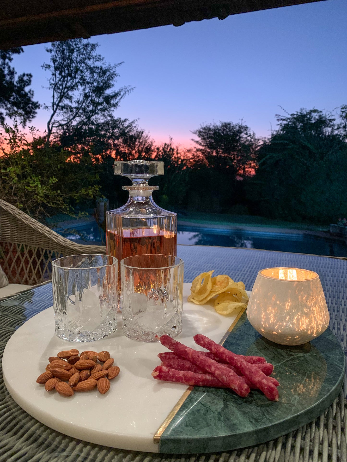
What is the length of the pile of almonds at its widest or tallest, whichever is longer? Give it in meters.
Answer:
0.083 m.
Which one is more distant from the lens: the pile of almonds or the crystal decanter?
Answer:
The crystal decanter.
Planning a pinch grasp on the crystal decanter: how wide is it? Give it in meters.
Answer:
0.101 m.
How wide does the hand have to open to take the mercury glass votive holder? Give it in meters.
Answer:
0.097 m.
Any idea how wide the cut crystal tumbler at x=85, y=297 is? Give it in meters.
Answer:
0.076 m.
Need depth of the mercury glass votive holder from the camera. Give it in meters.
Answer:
0.544 m.
